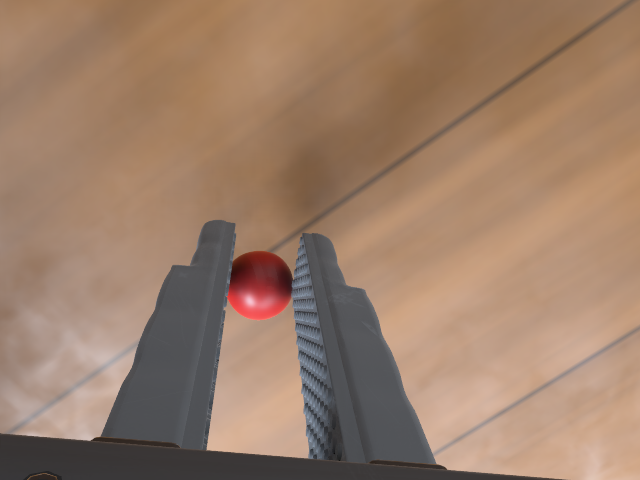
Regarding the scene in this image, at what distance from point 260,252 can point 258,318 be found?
2.4 cm

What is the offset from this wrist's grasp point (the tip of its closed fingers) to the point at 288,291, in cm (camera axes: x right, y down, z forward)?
(0.9, 1.2, 0.0)

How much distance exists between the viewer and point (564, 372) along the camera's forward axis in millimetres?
283

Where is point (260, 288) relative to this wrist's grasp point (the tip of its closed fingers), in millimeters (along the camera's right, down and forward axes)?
(-1, 11, -7)

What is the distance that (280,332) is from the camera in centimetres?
26.0

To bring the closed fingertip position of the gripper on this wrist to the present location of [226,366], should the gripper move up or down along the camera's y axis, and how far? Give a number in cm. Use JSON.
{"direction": "down", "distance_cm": 5.2}

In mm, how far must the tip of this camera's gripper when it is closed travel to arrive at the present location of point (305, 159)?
50

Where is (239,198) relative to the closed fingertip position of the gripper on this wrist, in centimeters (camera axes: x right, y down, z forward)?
(-1.3, -2.4, 2.9)

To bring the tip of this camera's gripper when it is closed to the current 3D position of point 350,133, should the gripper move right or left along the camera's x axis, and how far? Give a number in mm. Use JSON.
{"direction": "right", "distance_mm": 33}

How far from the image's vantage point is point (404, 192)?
9.55 inches

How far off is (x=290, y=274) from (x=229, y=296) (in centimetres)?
2.4

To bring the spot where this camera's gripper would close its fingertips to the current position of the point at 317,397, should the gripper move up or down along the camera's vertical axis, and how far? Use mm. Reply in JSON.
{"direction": "down", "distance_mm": 29}

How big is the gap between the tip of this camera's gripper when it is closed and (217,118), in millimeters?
61

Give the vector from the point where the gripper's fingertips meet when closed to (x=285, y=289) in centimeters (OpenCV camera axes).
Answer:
(0.8, 1.1, -0.2)

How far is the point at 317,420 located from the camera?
0.122 meters

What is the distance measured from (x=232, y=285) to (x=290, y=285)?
21mm

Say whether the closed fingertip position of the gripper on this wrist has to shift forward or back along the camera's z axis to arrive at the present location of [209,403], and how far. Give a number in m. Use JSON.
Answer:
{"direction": "back", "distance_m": 0.100}

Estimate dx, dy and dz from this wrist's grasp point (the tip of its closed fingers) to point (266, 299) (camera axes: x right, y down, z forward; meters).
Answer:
(0.001, 0.015, -0.006)

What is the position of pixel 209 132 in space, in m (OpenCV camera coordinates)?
(-0.044, -0.043, 0.226)

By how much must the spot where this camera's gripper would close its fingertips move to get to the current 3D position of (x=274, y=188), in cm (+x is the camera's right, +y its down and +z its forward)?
(0.1, -2.8, 2.9)
